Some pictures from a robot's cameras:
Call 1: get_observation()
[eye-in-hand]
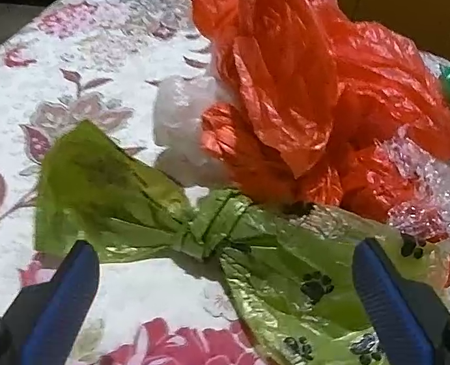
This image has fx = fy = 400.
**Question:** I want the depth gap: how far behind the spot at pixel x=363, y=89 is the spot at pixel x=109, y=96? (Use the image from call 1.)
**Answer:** 0.079 meters

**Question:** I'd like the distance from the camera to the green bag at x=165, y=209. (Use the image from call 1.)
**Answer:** 0.178 meters

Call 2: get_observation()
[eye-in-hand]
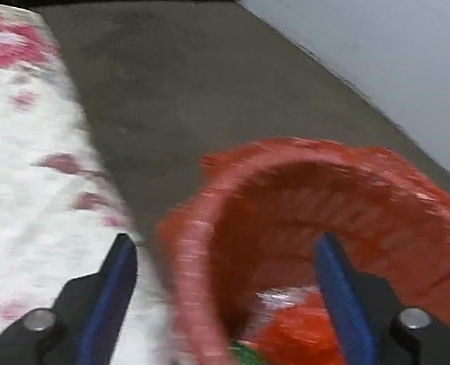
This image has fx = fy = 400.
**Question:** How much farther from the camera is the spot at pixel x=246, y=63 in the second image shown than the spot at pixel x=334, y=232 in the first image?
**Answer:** 1.376 meters

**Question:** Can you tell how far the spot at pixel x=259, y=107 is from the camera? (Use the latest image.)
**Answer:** 1.336 meters

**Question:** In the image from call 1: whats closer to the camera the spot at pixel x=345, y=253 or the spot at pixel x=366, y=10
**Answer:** The spot at pixel x=345, y=253

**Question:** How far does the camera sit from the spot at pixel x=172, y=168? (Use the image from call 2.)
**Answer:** 1.027 meters

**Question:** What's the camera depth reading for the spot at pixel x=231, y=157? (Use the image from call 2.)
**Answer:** 0.326 meters

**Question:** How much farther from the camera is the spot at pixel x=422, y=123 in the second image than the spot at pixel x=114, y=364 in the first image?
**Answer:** 1.254 meters

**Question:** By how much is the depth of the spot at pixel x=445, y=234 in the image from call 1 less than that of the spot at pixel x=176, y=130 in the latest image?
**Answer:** 0.968 meters

